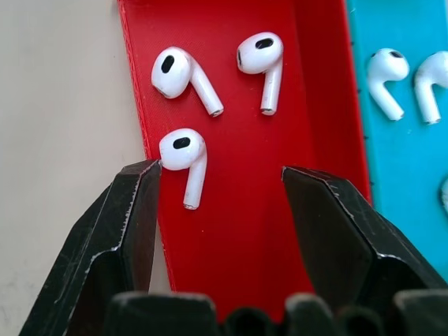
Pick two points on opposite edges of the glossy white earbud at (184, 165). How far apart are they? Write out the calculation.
Actual span ≈ 3.2 cm
Endpoints: (179, 129), (192, 209)
Span in pixels = sqrt((192 - 179)^2 + (209 - 129)^2) = 81 px
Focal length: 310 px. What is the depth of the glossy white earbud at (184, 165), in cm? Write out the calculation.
Distance from the camera = focal length * actual span / span in pixels = 310 * 3.2 / 81 = 12.2 cm
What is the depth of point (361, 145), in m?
0.119
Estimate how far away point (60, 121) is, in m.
0.128
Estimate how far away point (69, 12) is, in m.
0.128
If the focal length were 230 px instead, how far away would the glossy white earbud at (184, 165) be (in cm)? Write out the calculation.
Distance from the camera = focal length * actual span / span in pixels = 230 * 3.2 / 81 = 9.1 cm
